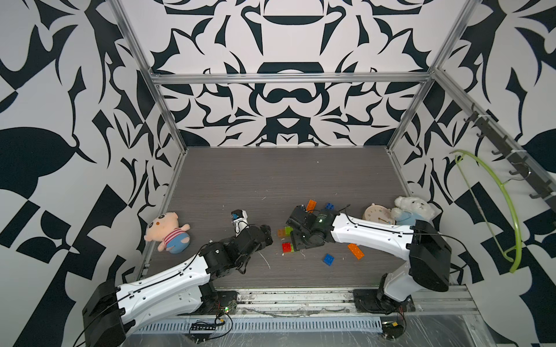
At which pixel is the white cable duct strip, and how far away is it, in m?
(361, 322), 0.722 m
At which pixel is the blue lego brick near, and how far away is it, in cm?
(329, 260), 82.9 cm
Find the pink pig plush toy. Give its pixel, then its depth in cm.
(175, 238), 82.7 cm
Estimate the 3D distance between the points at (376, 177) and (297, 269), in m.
0.627
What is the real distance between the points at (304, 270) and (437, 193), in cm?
64.7
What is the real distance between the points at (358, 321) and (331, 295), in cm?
11.0
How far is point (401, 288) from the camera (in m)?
0.580
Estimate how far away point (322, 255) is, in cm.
85.7
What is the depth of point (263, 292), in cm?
78.3
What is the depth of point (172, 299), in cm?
56.8
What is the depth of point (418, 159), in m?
1.062
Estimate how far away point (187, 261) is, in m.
0.525
